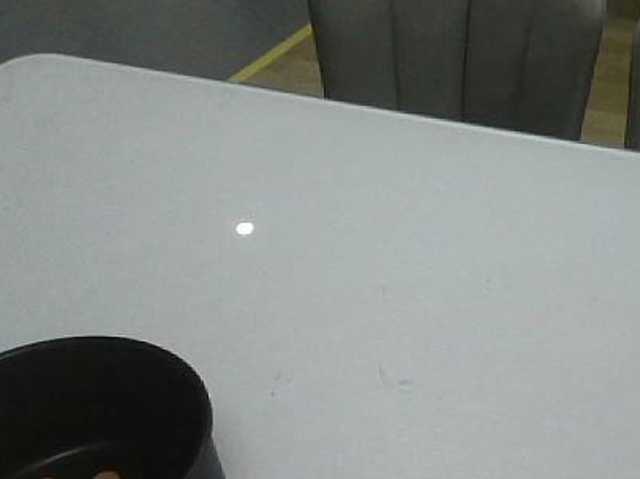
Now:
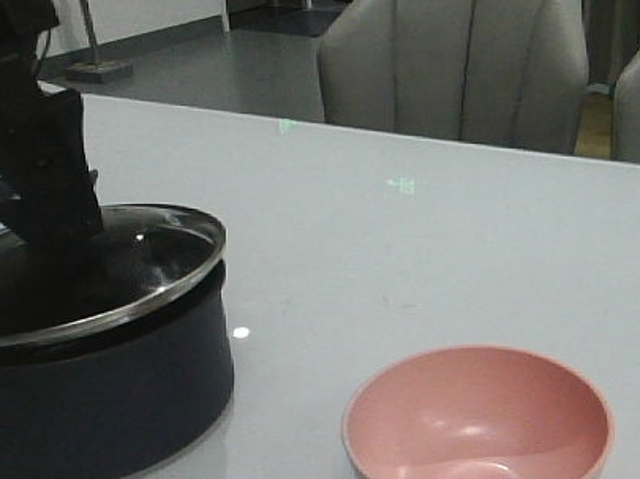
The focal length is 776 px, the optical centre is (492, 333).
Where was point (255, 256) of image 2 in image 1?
[241, 309]
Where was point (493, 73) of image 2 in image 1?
[499, 3]
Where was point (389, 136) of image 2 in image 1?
[384, 115]
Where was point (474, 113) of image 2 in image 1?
[479, 46]
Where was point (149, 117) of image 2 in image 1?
[122, 91]
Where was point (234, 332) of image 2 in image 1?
[222, 427]
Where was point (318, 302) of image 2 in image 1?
[310, 379]
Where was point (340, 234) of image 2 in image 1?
[332, 273]
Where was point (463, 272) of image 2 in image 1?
[466, 329]
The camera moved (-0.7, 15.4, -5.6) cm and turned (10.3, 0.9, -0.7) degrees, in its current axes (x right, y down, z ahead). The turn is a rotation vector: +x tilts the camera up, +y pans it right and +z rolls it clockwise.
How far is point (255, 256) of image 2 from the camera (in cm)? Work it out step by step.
Match in image 1: (241, 309)
Lens distortion: small
Corrected for the turn = (241, 309) rotated by (-10.3, -0.9, 0.7) degrees = (224, 446)
Disparity in y = 446 - 256 = 190 px
Pixels from centre = 446 - 333 = 113 px
Depth = (focal length * move down - pixels from centre * move ahead) / disparity = (776 * 15.4 - 113 * (-5.6)) / 190 = (11950.4 - (-632.8)) / 190 = 12583.2 / 190 = 66.2 cm
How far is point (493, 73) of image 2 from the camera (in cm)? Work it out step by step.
Match in image 1: (499, 3)
Lens distortion: small
Corrected for the turn = (499, 3) rotated by (-10.3, -0.9, 0.7) degrees = (490, 158)
Disparity in y = 158 - 73 = 85 px
Pixels from centre = 158 - 333 = -175 px
Depth = (focal length * move down - pixels from centre * move ahead) / disparity = (776 * 15.4 - (-175) * (-5.6)) / 85 = (11950.4 - 980) / 85 = 10970.4 / 85 = 129.1 cm
